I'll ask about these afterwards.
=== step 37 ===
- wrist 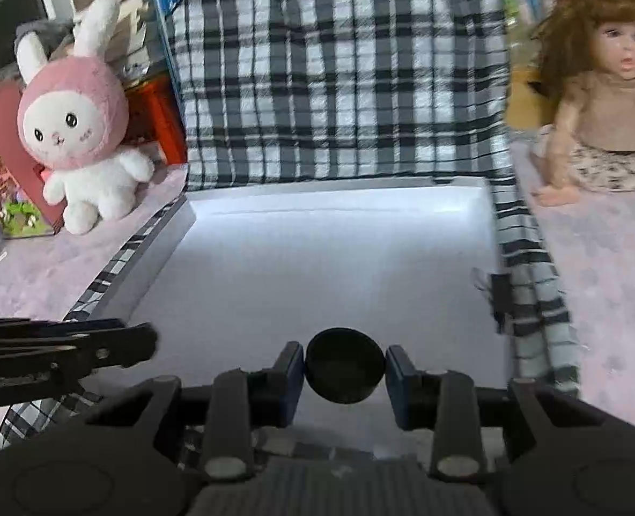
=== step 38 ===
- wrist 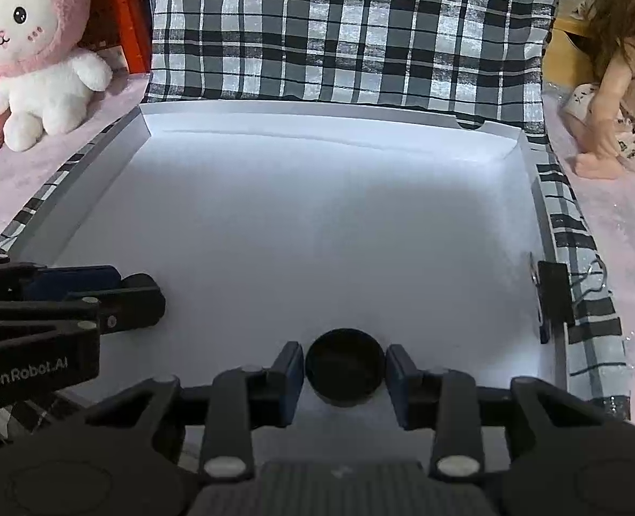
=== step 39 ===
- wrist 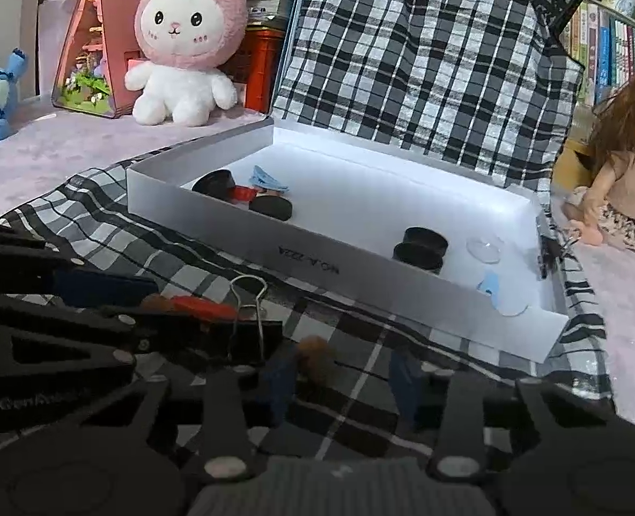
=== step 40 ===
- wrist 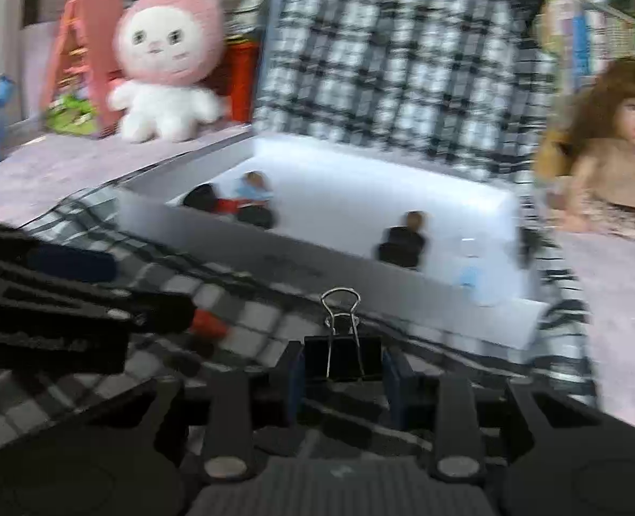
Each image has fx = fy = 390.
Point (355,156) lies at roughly 43.2 centimetres from the camera.
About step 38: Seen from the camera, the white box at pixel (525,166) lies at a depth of 22.1 centimetres.
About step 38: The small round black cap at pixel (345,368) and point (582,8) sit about 39.2 centimetres from each other.
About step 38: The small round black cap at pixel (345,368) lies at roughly 15.4 centimetres from the camera.
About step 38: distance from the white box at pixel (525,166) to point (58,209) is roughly 31.2 centimetres
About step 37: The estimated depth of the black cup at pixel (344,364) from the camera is 14.4 centimetres.
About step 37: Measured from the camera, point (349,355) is 14.6 centimetres away.
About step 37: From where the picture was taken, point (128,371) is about 28.1 centimetres away.
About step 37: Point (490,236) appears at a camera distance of 27.9 centimetres.
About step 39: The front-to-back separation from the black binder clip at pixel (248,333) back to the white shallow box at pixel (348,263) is 4.1 centimetres.
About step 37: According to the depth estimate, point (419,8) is 35.0 centimetres from the camera.
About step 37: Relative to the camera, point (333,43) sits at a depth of 39.6 centimetres.
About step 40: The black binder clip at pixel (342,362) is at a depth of 14.0 centimetres.
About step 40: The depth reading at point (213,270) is 25.4 centimetres.
